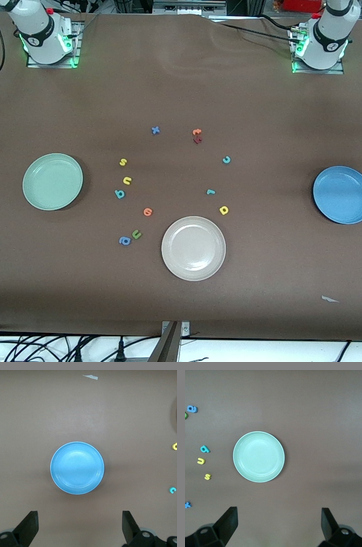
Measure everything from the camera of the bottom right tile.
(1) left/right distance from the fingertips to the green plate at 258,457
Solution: Left: 110 mm.
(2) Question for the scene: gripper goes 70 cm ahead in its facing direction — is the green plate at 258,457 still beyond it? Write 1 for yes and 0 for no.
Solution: 0
